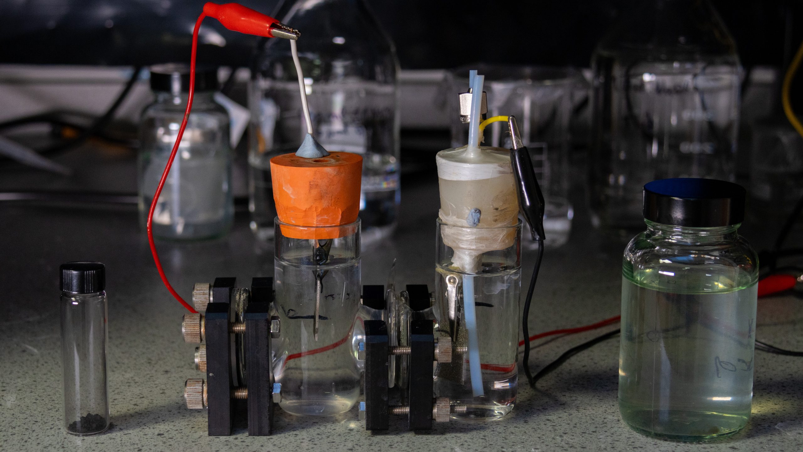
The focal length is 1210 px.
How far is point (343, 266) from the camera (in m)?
0.481
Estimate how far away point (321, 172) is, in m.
0.457
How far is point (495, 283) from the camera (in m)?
0.476
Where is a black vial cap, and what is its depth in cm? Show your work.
Location: (694, 202)
Opposite edges: (644, 200), (743, 204)
Size in the image = sqrt((743 - 644)^2 + (204 - 200)^2) = 99 px
True size ≈ 3.7 cm
Distance = focal length * true size / size in the image = 1210 * 3.7 / 99 = 45.2 cm
